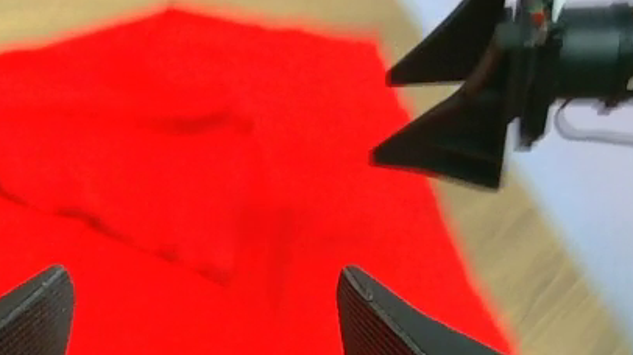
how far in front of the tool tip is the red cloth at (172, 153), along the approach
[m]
0.269m forward.
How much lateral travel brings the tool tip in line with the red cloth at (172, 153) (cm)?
It comes to 3.8cm to the left.
